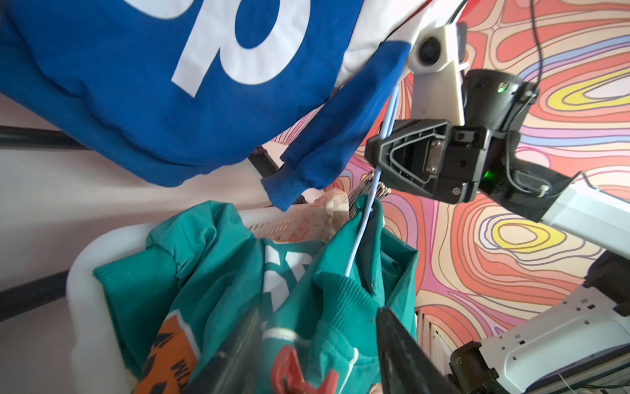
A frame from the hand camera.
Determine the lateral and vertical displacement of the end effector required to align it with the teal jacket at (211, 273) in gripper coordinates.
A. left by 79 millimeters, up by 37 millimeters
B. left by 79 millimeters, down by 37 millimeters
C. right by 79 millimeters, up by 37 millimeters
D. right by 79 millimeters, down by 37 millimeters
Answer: B. left by 79 millimeters, down by 37 millimeters
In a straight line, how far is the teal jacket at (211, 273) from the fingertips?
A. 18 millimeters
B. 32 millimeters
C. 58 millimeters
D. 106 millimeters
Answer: D. 106 millimeters
